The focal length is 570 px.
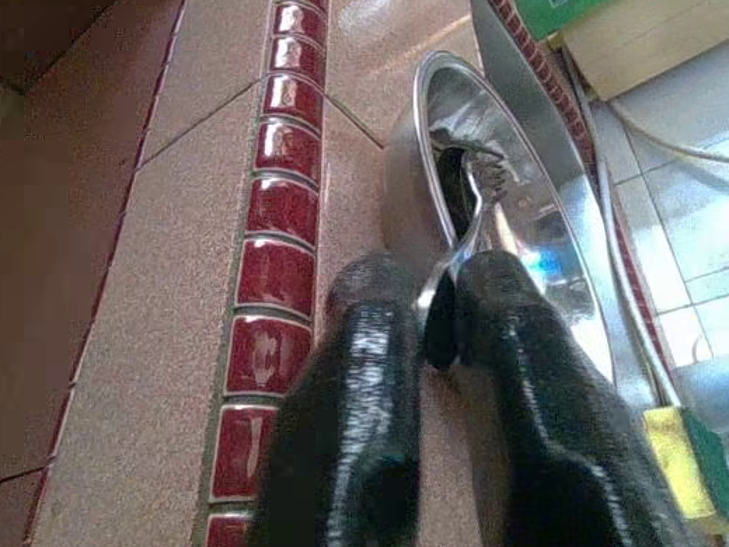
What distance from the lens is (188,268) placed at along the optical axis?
0.150m

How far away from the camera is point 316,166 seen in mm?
150

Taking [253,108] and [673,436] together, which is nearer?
[253,108]

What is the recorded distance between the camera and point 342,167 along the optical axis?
0.519ft

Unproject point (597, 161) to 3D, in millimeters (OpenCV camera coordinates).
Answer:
(270, -129, 640)

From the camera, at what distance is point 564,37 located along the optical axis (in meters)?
0.631

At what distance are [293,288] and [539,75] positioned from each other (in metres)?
0.560

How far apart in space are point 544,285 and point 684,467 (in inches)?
7.62

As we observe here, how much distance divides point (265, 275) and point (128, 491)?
0.056 m

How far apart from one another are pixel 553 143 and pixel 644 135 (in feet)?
0.482

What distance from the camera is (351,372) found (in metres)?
0.067

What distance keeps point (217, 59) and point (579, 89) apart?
62.4 cm

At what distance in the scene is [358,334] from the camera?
2.88 inches

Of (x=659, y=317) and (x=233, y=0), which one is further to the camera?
(x=659, y=317)

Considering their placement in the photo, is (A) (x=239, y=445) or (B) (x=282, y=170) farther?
(B) (x=282, y=170)

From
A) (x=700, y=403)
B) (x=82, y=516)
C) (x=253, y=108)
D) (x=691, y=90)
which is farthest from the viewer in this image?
(x=691, y=90)

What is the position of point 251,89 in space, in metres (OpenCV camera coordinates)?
(-0.034, -0.055, 0.167)

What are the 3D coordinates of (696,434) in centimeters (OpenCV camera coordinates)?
(21.2, 10.2, 35.9)

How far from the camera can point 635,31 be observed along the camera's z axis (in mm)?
632

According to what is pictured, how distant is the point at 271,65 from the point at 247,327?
0.085m

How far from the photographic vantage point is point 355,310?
0.262ft

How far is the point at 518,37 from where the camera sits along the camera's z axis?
1.852ft

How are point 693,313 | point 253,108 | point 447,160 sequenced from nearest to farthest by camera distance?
point 253,108 < point 447,160 < point 693,313
